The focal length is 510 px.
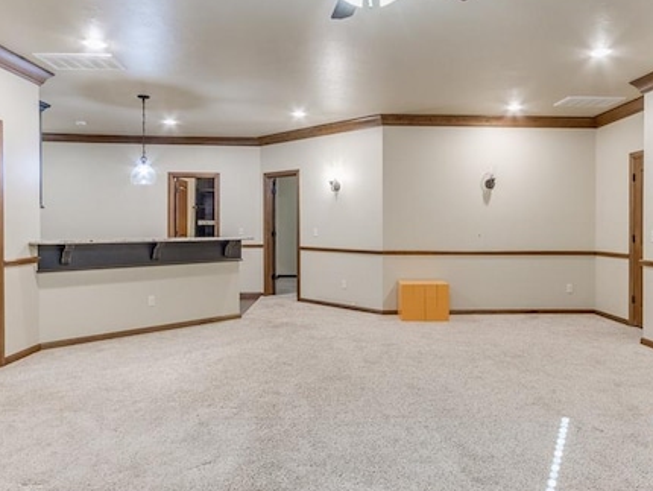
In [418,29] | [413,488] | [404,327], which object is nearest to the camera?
[413,488]

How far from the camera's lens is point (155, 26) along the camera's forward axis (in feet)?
11.7

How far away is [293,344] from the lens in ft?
17.0

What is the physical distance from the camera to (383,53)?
4.24 meters

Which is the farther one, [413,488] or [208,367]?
[208,367]

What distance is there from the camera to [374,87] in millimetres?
5312

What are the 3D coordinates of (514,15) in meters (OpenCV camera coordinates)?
(1.29, -1.59, 3.51)

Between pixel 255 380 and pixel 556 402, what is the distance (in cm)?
217

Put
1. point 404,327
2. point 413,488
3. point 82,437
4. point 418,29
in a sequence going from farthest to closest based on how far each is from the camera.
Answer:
point 404,327
point 418,29
point 82,437
point 413,488

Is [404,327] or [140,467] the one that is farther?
[404,327]

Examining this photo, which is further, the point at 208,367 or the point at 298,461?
the point at 208,367

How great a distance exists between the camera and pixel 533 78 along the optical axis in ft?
16.7

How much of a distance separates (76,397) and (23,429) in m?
0.55

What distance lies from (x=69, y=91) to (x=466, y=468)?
5.24 meters

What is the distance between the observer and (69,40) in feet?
12.4

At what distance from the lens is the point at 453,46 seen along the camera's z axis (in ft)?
13.5

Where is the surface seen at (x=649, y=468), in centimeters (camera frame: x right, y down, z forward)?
(161, 112, 270)

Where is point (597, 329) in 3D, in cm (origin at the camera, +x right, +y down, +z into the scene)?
(310, 95, 607)

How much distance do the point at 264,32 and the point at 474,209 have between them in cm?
411

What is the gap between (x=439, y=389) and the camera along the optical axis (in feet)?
12.7

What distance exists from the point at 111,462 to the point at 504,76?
184 inches

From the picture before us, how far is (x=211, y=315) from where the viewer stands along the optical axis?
6112 millimetres

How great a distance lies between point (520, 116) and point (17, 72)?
584cm
